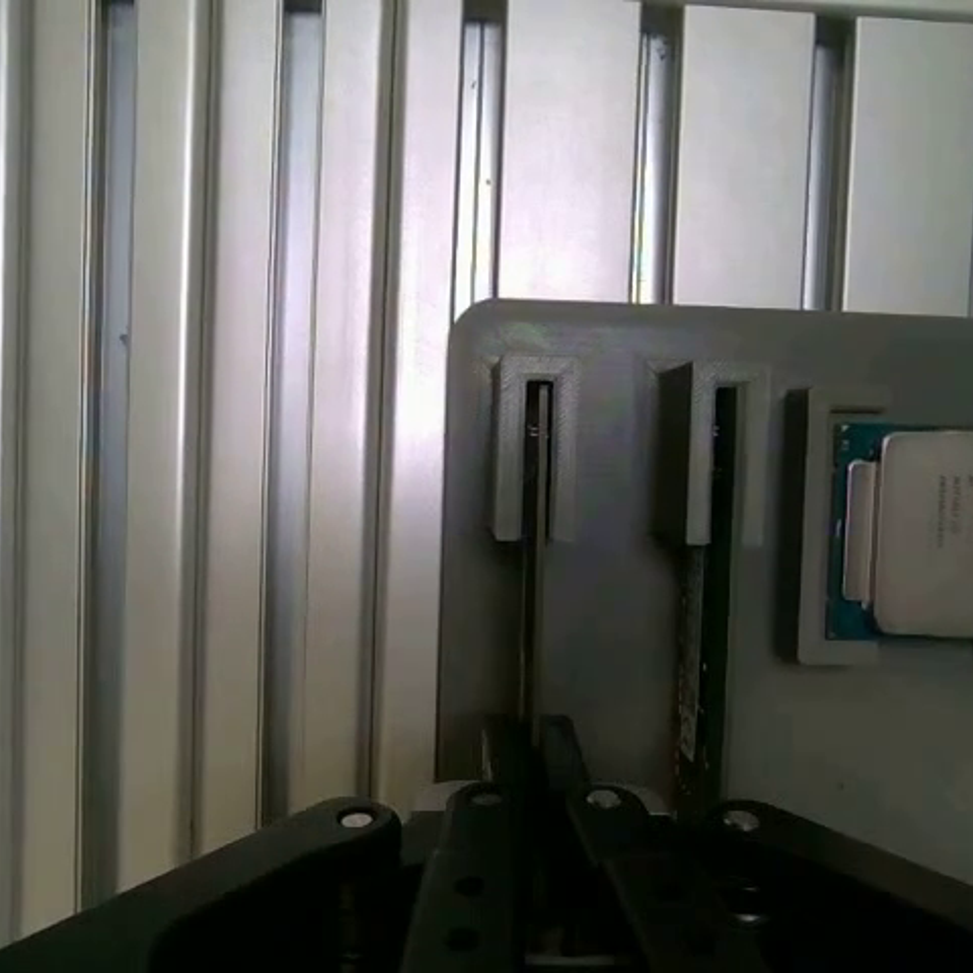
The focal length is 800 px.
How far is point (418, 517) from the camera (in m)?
0.178
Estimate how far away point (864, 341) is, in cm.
17.5
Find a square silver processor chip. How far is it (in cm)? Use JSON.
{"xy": [965, 497], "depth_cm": 16.2}
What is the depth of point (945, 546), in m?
0.162
